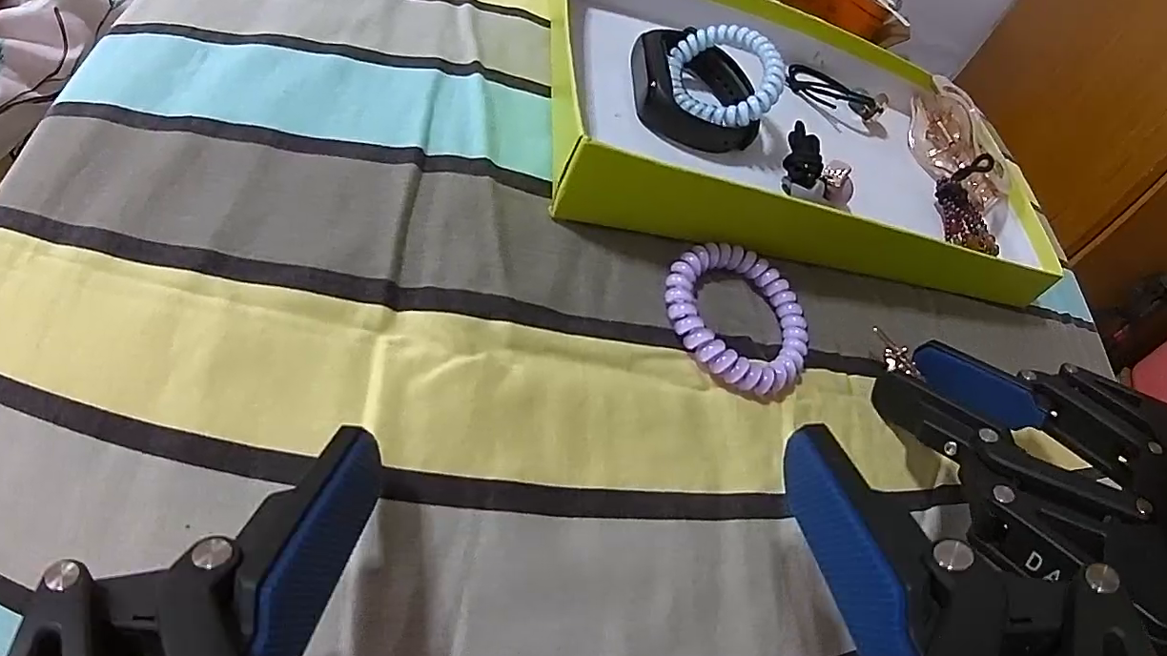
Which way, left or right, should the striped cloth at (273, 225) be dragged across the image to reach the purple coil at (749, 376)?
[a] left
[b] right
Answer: b
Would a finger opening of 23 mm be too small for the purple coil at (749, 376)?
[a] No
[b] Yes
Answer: b
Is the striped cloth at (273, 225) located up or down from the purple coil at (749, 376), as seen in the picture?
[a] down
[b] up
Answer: b
